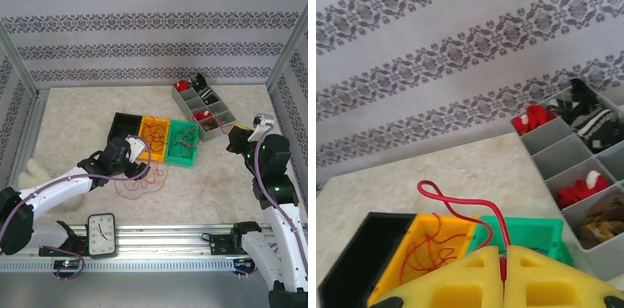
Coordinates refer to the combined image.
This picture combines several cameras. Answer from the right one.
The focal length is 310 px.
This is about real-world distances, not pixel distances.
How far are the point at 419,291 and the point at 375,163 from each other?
0.849 metres

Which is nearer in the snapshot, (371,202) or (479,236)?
(479,236)

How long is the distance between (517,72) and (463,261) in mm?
557

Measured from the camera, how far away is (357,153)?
0.868 m

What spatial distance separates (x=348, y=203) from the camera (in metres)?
0.799

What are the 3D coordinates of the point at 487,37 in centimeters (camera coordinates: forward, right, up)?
(56.4, 3.2, 21.3)

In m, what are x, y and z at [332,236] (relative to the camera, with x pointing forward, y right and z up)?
(0.731, -0.306, -0.183)

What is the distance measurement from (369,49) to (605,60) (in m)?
0.457

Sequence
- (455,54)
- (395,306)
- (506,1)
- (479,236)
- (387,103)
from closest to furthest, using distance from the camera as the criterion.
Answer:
1. (395,306)
2. (479,236)
3. (506,1)
4. (455,54)
5. (387,103)

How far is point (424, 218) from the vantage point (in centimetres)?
49.6

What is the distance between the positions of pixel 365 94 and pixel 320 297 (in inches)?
16.38

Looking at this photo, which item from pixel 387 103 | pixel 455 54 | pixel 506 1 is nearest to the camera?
pixel 506 1

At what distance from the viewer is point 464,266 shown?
7.8cm

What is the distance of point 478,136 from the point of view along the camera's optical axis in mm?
731

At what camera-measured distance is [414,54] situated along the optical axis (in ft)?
2.041

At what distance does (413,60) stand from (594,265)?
0.495 meters

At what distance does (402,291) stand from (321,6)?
66.3 centimetres

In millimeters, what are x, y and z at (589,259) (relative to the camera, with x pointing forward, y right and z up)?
(336, 132, -116)

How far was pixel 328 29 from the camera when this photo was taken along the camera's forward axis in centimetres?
62.6

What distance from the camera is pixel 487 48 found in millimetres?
578

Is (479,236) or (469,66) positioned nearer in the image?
(479,236)

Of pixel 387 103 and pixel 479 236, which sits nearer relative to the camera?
pixel 479 236

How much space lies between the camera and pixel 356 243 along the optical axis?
546mm
